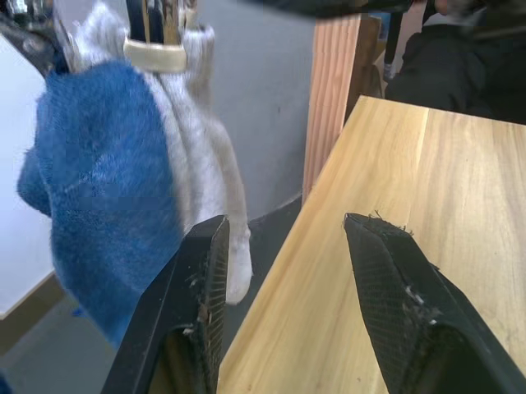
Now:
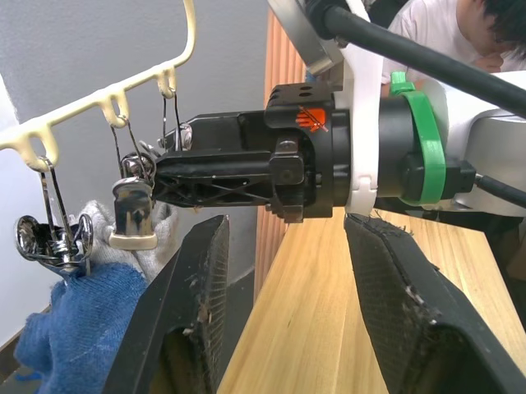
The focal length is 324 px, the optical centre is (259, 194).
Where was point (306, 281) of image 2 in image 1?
[362, 183]
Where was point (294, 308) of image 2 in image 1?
[349, 209]
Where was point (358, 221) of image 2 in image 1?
on the gripper
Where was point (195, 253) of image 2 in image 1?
on the gripper
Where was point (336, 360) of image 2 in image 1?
hidden
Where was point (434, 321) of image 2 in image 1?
on the gripper
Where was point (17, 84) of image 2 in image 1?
out of view
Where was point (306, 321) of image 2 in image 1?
hidden
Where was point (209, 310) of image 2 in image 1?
on the gripper
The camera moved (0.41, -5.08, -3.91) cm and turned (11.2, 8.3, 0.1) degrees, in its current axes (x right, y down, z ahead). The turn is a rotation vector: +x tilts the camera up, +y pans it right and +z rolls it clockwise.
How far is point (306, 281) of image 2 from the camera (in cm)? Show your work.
Same point in image 1: (362, 183)
Lens distortion: small
Corrected for the turn = (362, 183) rotated by (-11.2, -8.3, -0.1) degrees = (313, 246)
Parallax in y = 246 - 281 = -35 px
Pixels from centre = 246 - 194 = 52 px
Depth = (focal length * move down - pixels from centre * move ahead) / parallax = (324 * (-5.08) - 52 * (-3.91)) / (-35) = (-1645.92 - (-203.32)) / (-35) = -1442.6 / (-35) = 41.2 cm
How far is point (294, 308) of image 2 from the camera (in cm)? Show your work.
Same point in image 1: (349, 209)
Lens distortion: small
Corrected for the turn = (349, 209) rotated by (-11.2, -8.3, -0.1) degrees = (302, 272)
Parallax in y = 272 - 308 = -36 px
Pixels from centre = 272 - 194 = 78 px
Depth = (focal length * move down - pixels from centre * move ahead) / parallax = (324 * (-5.08) - 78 * (-3.91)) / (-36) = (-1645.92 - (-304.98)) / (-36) = -1340.94 / (-36) = 37.2 cm
